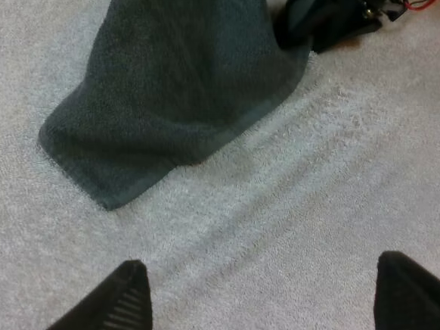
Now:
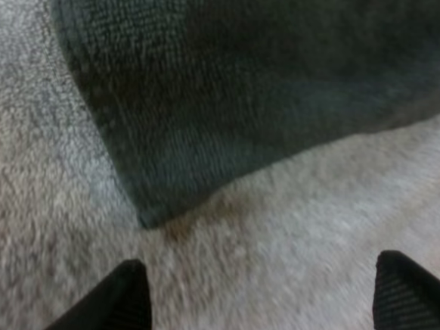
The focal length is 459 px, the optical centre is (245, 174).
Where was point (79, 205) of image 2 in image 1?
[86, 196]
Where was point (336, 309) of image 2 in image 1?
[224, 245]
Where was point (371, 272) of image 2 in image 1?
[243, 227]
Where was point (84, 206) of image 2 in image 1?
[89, 196]
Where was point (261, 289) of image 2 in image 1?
[180, 234]
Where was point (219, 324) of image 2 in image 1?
[158, 251]
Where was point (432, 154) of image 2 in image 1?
[271, 168]
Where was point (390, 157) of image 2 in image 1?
[247, 170]
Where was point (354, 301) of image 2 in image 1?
[234, 241]
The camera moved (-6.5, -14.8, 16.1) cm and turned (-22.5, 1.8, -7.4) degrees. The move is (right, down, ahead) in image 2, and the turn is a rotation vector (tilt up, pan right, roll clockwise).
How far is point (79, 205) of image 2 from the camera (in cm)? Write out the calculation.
Same point in image 1: (86, 196)
Lens distortion: small
Without the rotation = (86, 196) rotated by (22.5, -1.8, 7.4) degrees = (68, -16)
Parallax in y = -16 - 205 = -221 px
Pixels from centre = -16 - 174 = -190 px
Depth = (focal length * move down - pixels from centre * move ahead) / parallax = (459 * (-14.8) - (-190) * 16.1) / (-221) = (-6793.2 - (-3059)) / (-221) = -3734.2 / (-221) = 16.9 cm
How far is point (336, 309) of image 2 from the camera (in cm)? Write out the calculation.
Same point in image 1: (224, 245)
Lens distortion: small
Without the rotation = (224, 245) rotated by (22.5, -1.8, 7.4) degrees = (212, 58)
Parallax in y = 58 - 309 = -251 px
Pixels from centre = 58 - 174 = -116 px
Depth = (focal length * move down - pixels from centre * move ahead) / parallax = (459 * (-14.8) - (-116) * 16.1) / (-251) = (-6793.2 - (-1867.6)) / (-251) = -4925.6 / (-251) = 19.6 cm
